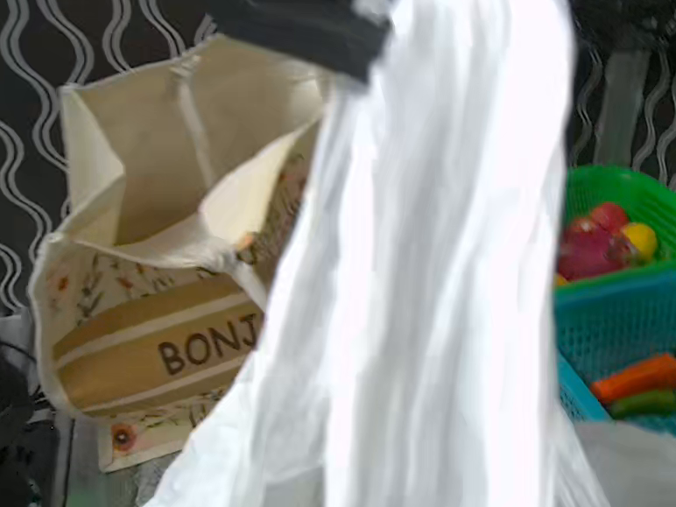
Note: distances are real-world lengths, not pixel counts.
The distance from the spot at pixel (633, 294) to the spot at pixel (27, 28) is 0.62 m.
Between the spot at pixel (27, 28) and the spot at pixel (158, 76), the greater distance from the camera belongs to the spot at pixel (27, 28).
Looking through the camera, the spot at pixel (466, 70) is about 0.10 m away.
